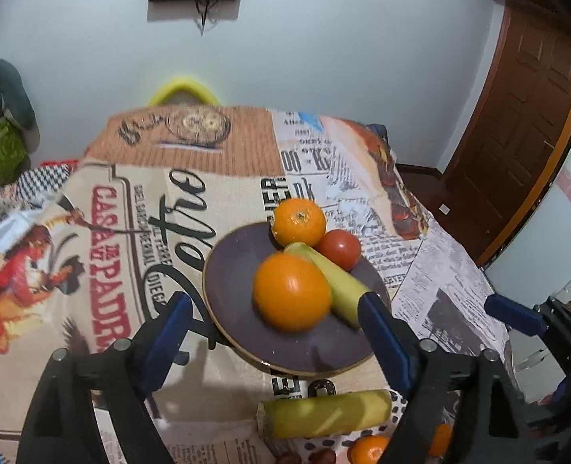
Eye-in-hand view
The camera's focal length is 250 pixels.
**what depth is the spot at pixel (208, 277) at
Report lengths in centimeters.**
20.9 centimeters or so.

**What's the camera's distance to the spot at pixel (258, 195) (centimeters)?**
Its depth is about 35.4 centimeters.

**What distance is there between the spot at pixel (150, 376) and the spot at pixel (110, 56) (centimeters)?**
127.5 centimeters or so.

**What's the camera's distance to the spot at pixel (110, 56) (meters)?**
0.671 meters or so.

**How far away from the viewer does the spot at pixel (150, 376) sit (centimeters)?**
I'd say 6.5 centimeters.

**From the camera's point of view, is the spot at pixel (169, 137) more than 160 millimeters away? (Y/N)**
Y

